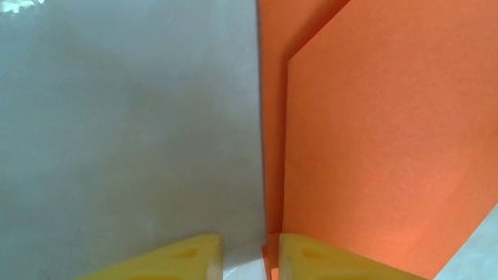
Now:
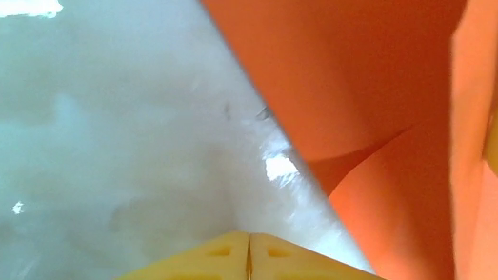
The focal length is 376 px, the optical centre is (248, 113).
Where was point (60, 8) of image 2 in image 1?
out of view
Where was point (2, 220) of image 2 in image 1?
out of view
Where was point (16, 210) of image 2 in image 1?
out of view
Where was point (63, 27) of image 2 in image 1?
out of view
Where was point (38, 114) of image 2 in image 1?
out of view
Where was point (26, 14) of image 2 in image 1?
out of view
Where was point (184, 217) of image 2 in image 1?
out of view
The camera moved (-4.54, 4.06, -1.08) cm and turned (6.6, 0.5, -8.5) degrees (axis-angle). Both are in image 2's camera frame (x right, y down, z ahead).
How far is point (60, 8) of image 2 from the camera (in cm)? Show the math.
In image 1: out of view, so can't triangulate
Depth: about 7.3 cm
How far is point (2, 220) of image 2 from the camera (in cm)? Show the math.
In image 1: out of view, so can't triangulate
Depth: about 8.2 cm
